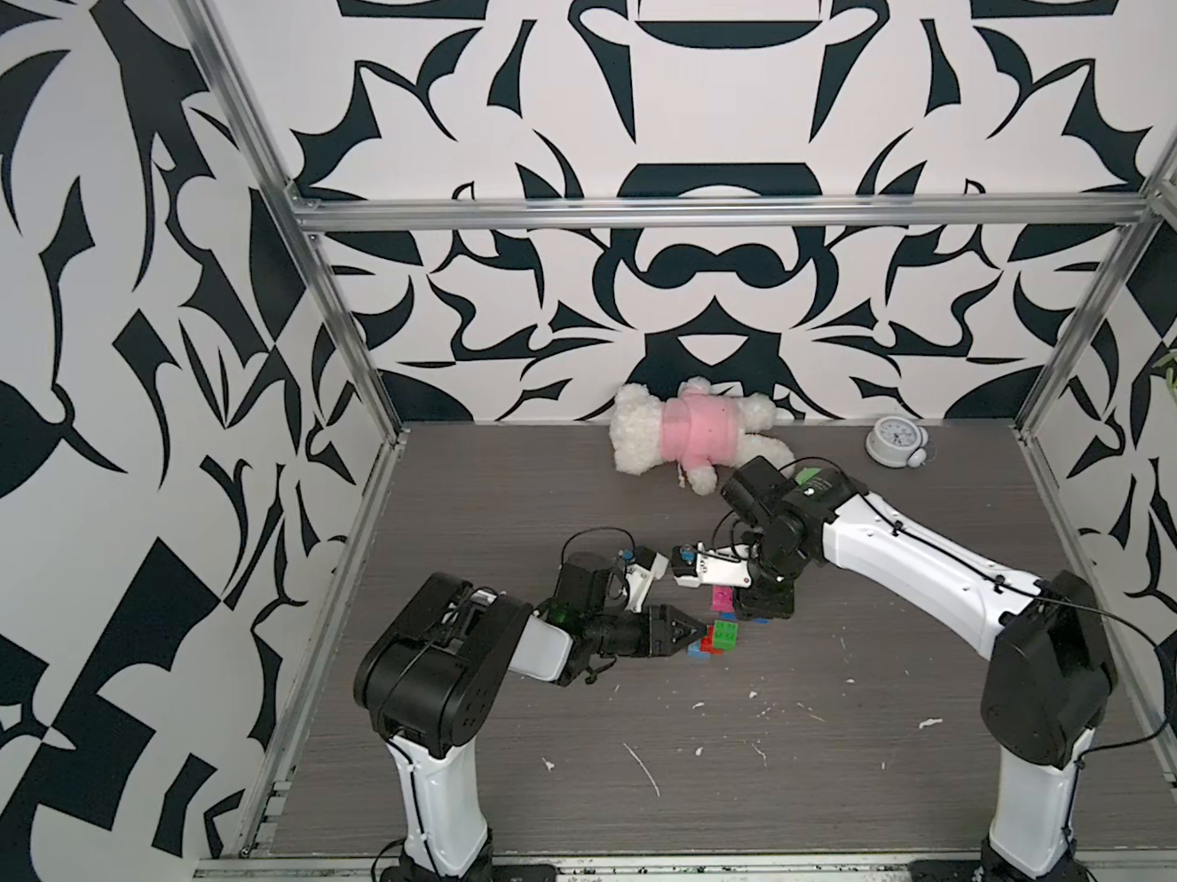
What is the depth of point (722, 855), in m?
0.790
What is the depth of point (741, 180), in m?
0.926
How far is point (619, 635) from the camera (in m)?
0.854
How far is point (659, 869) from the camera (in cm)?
78.8
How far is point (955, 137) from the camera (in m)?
0.887
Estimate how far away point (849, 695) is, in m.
0.917
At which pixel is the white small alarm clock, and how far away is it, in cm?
(898, 442), 116.0 cm
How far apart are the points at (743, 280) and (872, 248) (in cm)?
20.0
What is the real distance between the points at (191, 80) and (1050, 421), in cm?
137.6
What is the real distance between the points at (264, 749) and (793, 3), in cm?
114.9
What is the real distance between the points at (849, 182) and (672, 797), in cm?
85.2
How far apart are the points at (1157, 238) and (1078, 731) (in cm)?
79.8
